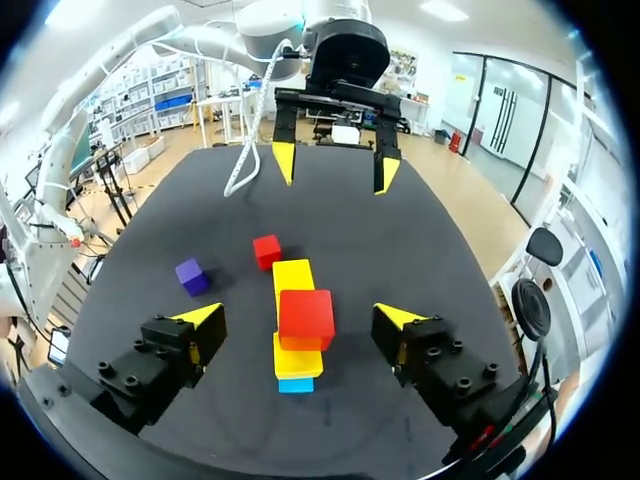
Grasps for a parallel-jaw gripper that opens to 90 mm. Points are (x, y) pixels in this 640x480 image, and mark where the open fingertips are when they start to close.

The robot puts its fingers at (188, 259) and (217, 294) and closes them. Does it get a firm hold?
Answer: Yes

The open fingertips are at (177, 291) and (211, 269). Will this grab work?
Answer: Yes

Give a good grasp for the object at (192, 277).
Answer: [[178, 290], [210, 271]]

